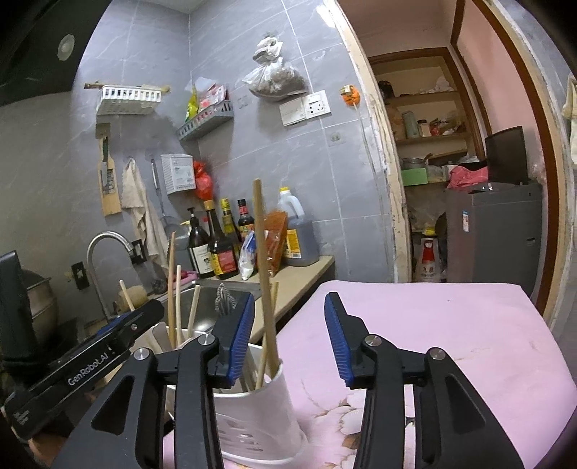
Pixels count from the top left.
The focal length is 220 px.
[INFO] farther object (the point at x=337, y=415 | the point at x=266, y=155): point at x=266, y=155
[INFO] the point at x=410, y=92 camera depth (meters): 1.372
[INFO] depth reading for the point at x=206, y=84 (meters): 0.797
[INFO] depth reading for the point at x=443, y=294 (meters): 0.328
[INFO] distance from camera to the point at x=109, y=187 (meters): 0.558
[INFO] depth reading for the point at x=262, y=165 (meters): 0.774
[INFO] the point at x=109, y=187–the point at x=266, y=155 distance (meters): 0.575
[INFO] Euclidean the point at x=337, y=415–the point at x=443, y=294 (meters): 0.293
